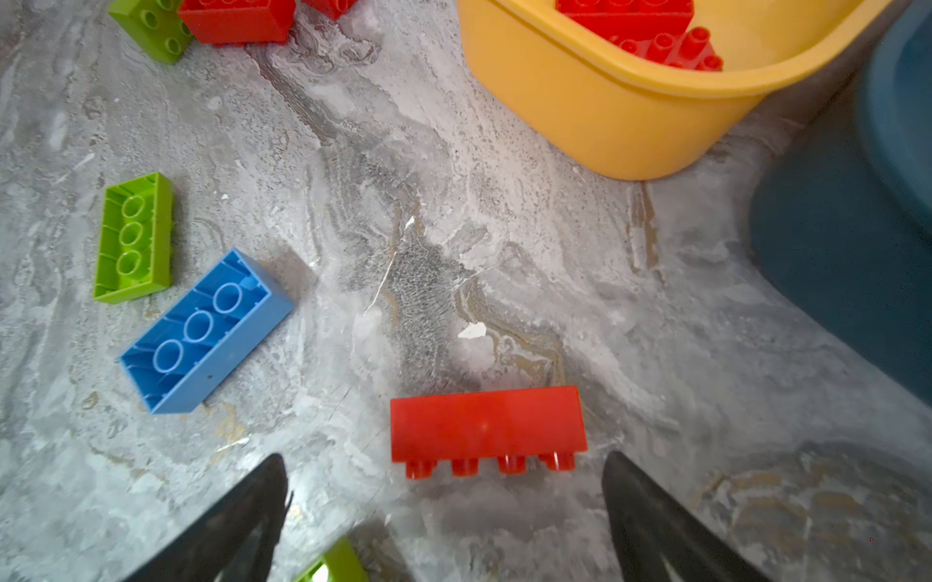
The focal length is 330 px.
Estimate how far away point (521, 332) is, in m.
0.15
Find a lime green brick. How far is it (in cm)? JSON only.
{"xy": [134, 255], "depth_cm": 17.4}
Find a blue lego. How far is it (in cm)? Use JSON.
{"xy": [208, 332], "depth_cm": 14.4}
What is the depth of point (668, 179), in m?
0.16
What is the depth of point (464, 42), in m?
0.18
